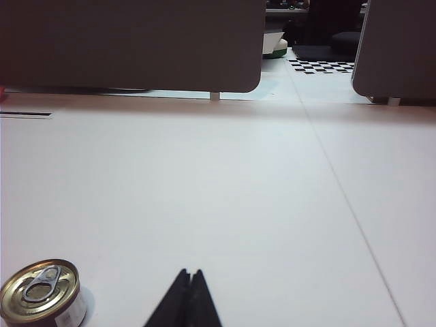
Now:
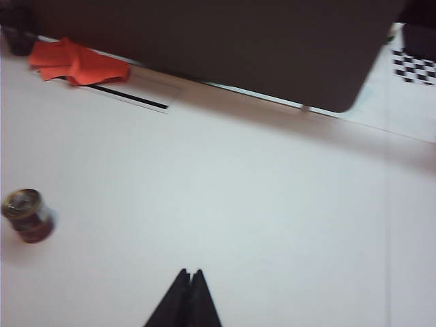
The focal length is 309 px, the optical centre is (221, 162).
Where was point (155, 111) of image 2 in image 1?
[35, 119]
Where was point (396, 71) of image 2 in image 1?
[296, 69]
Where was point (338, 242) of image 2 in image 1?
[277, 185]
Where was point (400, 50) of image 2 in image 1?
[295, 59]
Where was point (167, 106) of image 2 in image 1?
[50, 113]
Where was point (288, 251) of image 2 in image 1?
[215, 205]
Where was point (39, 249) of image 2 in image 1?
out of view
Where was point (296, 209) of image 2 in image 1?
[219, 168]
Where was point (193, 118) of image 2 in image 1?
[84, 118]
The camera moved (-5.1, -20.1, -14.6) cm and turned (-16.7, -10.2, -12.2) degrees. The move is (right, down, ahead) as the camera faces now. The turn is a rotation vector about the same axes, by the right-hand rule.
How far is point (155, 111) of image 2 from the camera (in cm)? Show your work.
In image 1: (35, 119)
Lens distortion: small
With the camera's turn undone = (35, 119) rotated by (16.7, 10.2, 12.2) degrees = (111, -6)
Disparity in y = -6 - 111 = -117 px
Pixels from centre = -6 - 162 = -168 px
Depth = (focal length × move down - pixels from centre × move ahead) / disparity = (309 × (-20.1) - (-168) × (-14.6)) / (-117) = (-6210.9 - 2452.8) / (-117) = -8663.7 / (-117) = 74.0 cm
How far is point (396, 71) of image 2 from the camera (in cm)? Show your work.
In image 1: (296, 69)
Lens distortion: small
With the camera's turn undone = (296, 69) rotated by (16.7, 10.2, 12.2) degrees = (407, -23)
Disparity in y = -23 - 71 = -94 px
Pixels from centre = -23 - 162 = -185 px
Depth = (focal length × move down - pixels from centre × move ahead) / disparity = (309 × (-20.1) - (-185) × (-14.6)) / (-94) = (-6210.9 - 2701) / (-94) = -8911.9 / (-94) = 94.8 cm
